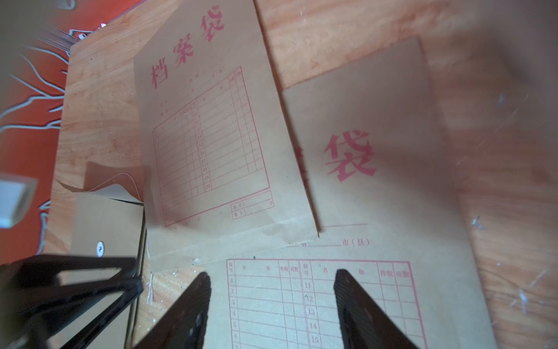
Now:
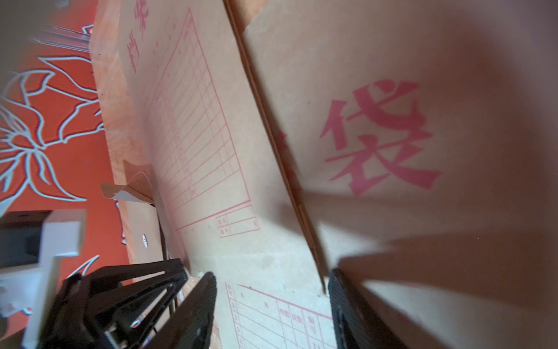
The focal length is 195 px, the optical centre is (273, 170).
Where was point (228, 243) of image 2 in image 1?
[239, 225]
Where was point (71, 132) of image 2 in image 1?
[12, 123]
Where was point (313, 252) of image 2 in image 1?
[313, 216]
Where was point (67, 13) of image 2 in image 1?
[66, 15]
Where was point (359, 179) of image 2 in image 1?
[343, 173]
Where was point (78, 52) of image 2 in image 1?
[53, 48]
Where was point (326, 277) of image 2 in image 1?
[319, 231]
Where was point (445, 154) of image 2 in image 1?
[378, 161]
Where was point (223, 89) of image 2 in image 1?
[260, 117]
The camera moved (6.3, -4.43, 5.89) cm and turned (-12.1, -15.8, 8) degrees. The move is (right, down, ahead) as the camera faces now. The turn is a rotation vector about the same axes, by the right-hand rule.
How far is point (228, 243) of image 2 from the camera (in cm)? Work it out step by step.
Match in image 1: (239, 225)
Lens distortion: small
Without the rotation = (239, 225) rotated by (12.1, 15.8, -8) degrees = (298, 182)
Parallax in x = 298 - 228 = 70 px
Pixels from centre = 298 - 273 = 25 px
Depth = (focal length × move right - pixels from centre × move ahead) / parallax = (195 × 6.3 - 25 × 5.89) / 70 = (1228.5 - 147.25) / 70 = 1081.25 / 70 = 15.4 cm
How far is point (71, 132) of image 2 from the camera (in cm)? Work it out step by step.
Match in image 1: (12, 123)
Lens distortion: small
Without the rotation = (12, 123) rotated by (12.1, 15.8, -8) degrees = (111, 122)
Parallax in x = 111 - 71 = 40 px
Pixels from centre = 111 - 273 = -162 px
Depth = (focal length × move right - pixels from centre × move ahead) / parallax = (195 × 6.3 - (-162) × 5.89) / 40 = (1228.5 - (-954.18)) / 40 = 2182.68 / 40 = 54.6 cm
